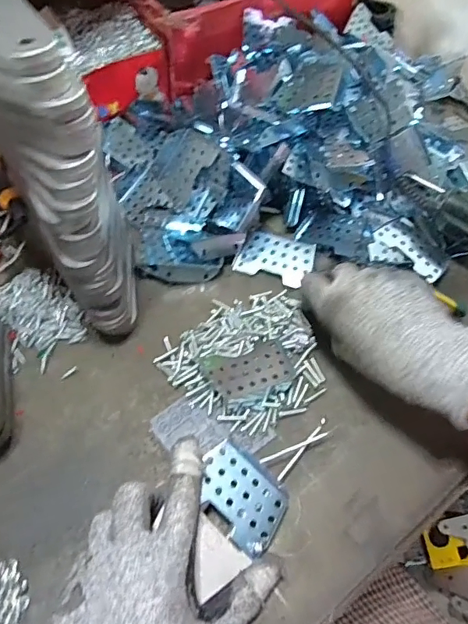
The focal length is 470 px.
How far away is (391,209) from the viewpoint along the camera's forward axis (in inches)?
18.51

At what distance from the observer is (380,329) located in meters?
0.32

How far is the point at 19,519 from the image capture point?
31.6 centimetres

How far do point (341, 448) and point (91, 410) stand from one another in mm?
192

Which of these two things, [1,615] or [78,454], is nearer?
[1,615]

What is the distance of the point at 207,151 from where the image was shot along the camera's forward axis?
0.44 metres

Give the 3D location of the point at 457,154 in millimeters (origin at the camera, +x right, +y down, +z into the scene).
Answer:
(240, -169, 504)

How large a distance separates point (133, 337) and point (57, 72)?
8.51 inches

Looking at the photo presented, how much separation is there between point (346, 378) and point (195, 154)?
0.25 m

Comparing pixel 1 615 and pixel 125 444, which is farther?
pixel 125 444

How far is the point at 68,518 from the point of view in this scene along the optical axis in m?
0.32

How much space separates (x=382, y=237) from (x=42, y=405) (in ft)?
1.10

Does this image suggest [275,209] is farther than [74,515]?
Yes

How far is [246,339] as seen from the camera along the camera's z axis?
390mm

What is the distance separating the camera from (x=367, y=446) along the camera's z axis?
0.35 m

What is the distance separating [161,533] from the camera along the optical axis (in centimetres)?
27.0

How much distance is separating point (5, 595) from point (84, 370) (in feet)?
0.52

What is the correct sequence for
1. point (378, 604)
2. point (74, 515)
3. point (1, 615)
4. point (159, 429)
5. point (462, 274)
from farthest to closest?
1. point (378, 604)
2. point (462, 274)
3. point (159, 429)
4. point (74, 515)
5. point (1, 615)

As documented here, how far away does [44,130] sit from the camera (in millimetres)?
259

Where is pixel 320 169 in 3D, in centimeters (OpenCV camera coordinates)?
(8.1, -13.3, 43.9)

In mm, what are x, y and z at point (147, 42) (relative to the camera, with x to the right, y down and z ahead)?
(-99, -308, 536)

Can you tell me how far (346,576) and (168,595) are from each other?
12.3 cm

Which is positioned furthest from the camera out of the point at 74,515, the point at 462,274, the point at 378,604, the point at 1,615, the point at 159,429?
the point at 378,604
